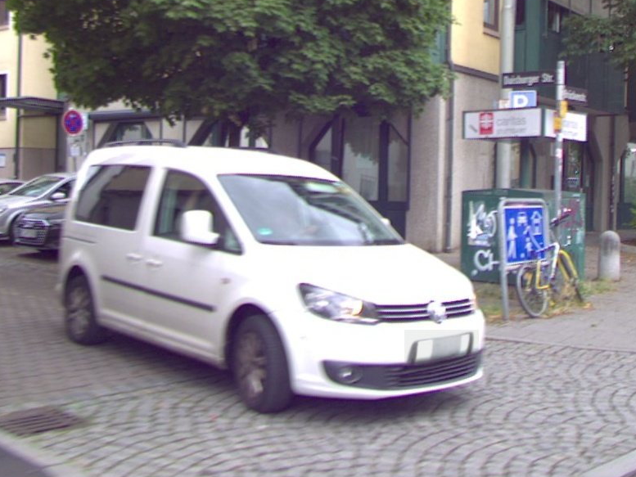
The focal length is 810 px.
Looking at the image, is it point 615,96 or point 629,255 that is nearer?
point 629,255

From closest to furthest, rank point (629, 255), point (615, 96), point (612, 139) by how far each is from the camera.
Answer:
1. point (629, 255)
2. point (615, 96)
3. point (612, 139)

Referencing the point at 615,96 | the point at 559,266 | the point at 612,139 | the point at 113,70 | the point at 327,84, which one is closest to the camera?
the point at 559,266

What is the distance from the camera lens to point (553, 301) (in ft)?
31.8

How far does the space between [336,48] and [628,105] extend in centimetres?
1445

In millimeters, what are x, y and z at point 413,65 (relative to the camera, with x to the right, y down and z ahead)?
(1425, -2462, 11930)

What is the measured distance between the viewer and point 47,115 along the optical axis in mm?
25449

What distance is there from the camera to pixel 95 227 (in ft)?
23.8

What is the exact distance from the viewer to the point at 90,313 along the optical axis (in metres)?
7.26

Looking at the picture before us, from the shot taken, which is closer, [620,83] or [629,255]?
[629,255]

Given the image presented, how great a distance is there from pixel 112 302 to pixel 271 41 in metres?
7.05

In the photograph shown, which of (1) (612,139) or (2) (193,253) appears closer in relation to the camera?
(2) (193,253)

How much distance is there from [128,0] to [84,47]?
977mm

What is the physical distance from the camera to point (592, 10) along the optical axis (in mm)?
18667

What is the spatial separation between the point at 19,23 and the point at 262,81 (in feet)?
13.7

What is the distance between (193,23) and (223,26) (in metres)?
0.79

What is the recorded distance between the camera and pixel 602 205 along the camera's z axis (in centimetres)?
2206

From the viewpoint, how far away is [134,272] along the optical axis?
260 inches

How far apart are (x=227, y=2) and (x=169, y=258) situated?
17.1ft

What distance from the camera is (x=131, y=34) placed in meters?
11.2

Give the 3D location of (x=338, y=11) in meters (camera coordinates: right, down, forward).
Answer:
(0.28, -3.02, 11.08)

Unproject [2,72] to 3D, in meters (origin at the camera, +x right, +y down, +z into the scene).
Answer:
(-9.91, -5.03, 25.36)

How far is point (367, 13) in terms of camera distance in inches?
459
